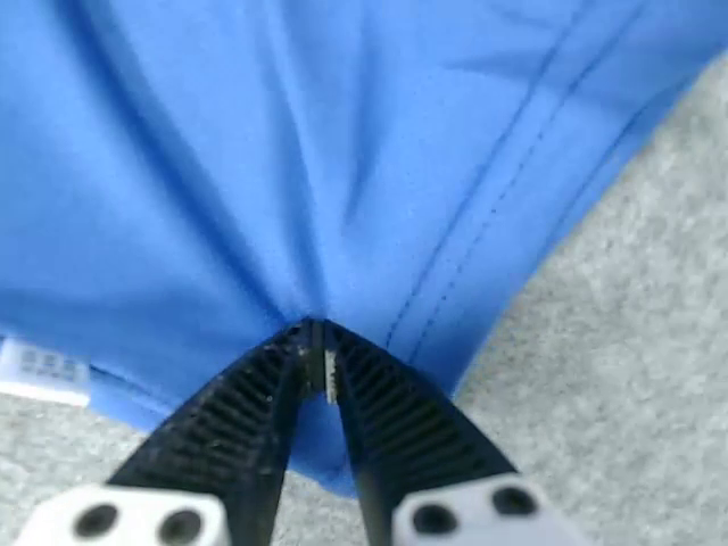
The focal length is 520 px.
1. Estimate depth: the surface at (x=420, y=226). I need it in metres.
0.118 m
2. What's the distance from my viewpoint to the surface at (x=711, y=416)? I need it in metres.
0.141 m
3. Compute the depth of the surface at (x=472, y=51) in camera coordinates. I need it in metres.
0.103 m
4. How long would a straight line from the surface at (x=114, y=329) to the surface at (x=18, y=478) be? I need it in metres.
0.064 m
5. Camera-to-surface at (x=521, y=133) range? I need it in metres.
0.110 m
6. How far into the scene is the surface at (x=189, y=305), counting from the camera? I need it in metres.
0.125 m
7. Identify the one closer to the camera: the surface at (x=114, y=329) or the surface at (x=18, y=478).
the surface at (x=114, y=329)
